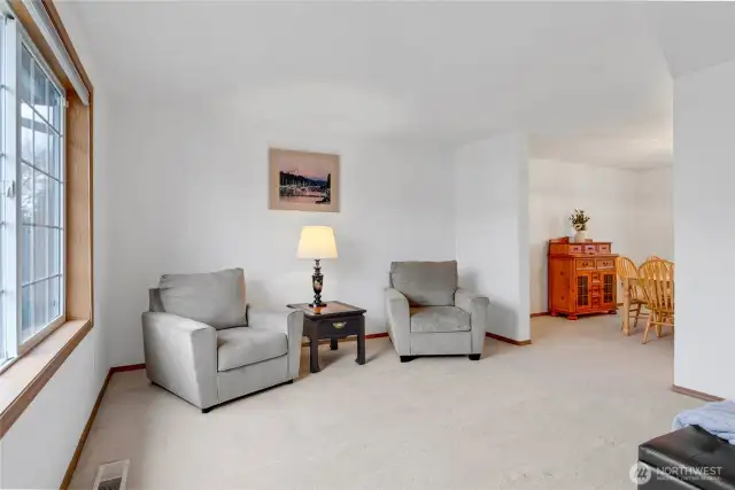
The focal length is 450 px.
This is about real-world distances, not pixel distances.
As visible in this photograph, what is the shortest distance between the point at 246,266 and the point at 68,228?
1816 mm

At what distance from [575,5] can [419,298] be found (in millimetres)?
2904

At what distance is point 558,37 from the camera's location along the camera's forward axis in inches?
99.2

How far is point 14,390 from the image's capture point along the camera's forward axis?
1393 millimetres

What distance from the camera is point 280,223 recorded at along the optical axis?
14.5ft

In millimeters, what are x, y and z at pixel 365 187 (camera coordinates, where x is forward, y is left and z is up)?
(4902, 19, 622)

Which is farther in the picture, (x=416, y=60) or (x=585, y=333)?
(x=585, y=333)

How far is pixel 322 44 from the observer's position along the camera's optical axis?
2.60 metres

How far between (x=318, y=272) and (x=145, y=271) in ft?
4.86

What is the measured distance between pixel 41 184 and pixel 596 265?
6.21m

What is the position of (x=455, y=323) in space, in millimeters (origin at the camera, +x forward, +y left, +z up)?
(3980, -773, -687)

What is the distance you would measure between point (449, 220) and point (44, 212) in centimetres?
413

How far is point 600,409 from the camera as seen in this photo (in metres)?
2.85

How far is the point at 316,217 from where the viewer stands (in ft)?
15.1

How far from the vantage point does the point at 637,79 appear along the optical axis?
3191 mm

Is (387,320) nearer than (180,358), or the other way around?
(180,358)

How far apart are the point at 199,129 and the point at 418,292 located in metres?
2.56

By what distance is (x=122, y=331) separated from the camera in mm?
3746

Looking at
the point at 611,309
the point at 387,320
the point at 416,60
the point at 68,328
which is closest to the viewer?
the point at 68,328

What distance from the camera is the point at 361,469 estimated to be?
2113 mm

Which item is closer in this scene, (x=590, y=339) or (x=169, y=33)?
(x=169, y=33)

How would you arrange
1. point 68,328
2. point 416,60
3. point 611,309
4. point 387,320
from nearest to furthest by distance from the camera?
point 68,328 → point 416,60 → point 387,320 → point 611,309

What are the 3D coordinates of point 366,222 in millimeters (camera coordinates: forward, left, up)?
(4898, 6, 249)
